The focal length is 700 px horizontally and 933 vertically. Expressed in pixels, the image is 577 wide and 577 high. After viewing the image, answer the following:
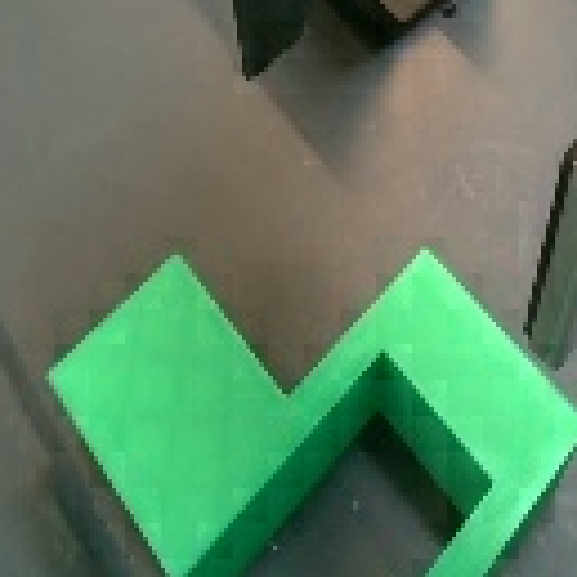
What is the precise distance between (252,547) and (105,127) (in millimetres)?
141

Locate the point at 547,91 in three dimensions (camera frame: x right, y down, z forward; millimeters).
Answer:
(104, -59, 270)

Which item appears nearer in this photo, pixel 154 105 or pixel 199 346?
pixel 199 346

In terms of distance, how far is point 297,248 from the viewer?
9.73 inches

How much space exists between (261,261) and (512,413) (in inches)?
3.89

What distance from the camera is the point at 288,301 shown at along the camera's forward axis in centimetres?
23.8

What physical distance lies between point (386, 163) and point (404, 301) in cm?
7.1

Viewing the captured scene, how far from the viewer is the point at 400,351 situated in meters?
0.19

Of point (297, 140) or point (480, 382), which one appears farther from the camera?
point (297, 140)

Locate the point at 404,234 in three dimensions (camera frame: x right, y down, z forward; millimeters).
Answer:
(42, -14, 246)

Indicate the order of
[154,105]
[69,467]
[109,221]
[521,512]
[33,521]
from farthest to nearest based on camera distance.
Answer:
[154,105] → [109,221] → [69,467] → [33,521] → [521,512]

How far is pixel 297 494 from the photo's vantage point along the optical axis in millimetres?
203

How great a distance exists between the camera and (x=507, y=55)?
280 mm

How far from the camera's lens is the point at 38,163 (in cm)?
27.1

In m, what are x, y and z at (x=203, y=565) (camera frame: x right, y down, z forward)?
(-0.021, 0.052, 0.178)

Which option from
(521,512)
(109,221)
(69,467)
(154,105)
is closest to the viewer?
(521,512)

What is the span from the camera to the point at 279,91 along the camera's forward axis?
0.915 ft

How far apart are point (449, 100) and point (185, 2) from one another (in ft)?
0.38

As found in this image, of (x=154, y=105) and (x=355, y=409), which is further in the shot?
(x=154, y=105)

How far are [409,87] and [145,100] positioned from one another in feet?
0.34

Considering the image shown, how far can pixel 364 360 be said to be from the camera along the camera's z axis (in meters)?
0.19

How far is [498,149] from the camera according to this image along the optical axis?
0.851 feet

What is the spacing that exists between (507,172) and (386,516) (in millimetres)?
111
